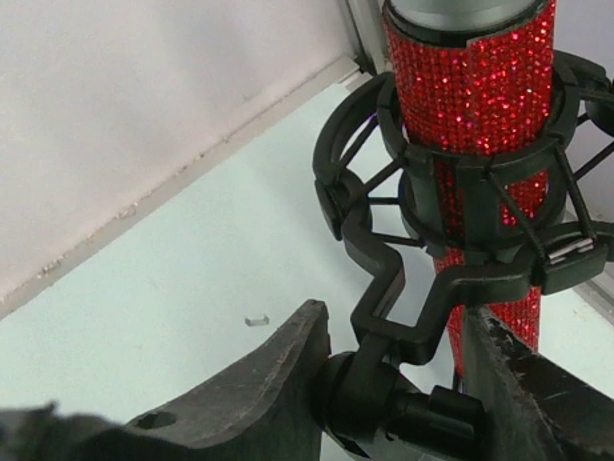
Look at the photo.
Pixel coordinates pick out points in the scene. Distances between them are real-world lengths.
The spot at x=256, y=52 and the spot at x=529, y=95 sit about thirty-four centimetres from each other.
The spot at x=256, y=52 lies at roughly forty-four centimetres from the camera.
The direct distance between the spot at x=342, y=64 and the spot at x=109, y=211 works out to twenty-one centimetres.
